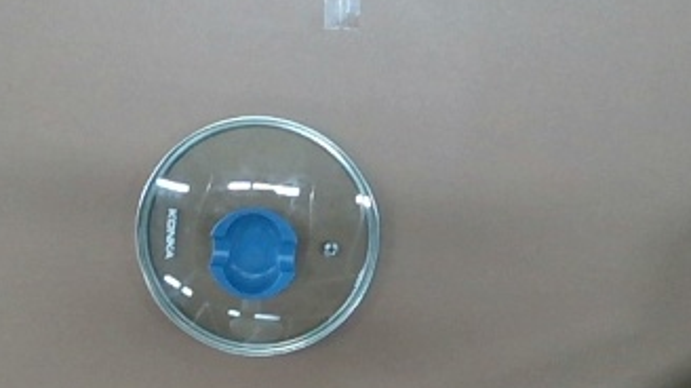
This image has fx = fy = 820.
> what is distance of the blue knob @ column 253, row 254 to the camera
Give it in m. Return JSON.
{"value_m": 0.529}
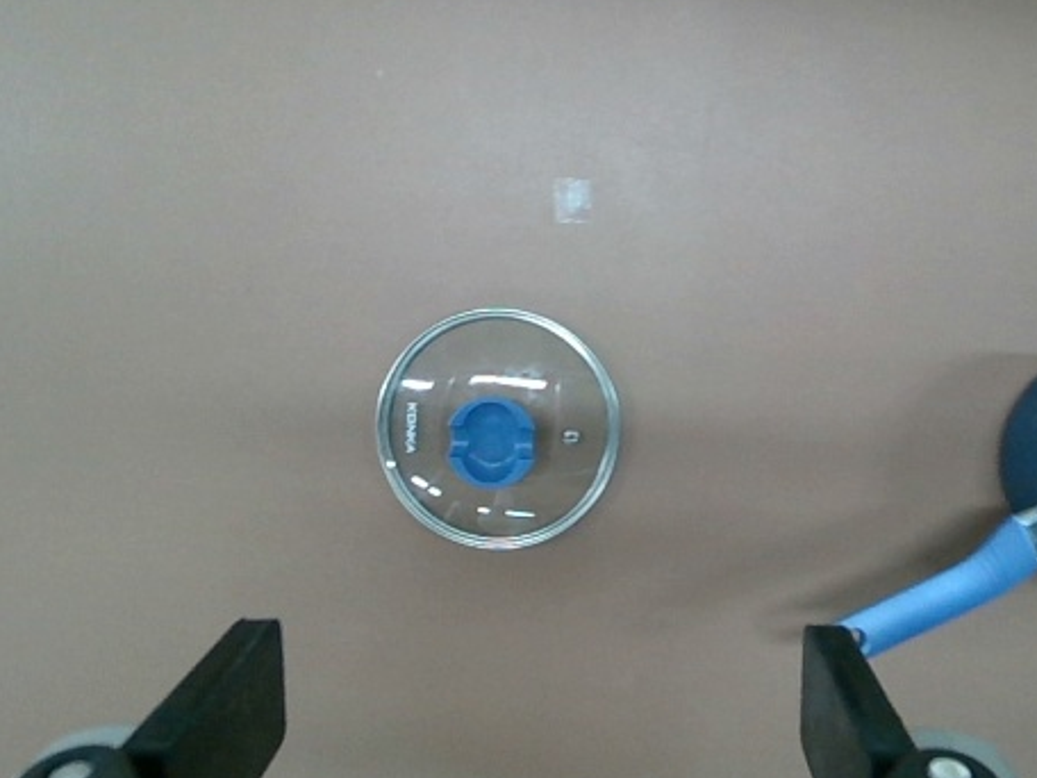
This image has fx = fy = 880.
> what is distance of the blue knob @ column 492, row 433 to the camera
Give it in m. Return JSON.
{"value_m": 0.576}
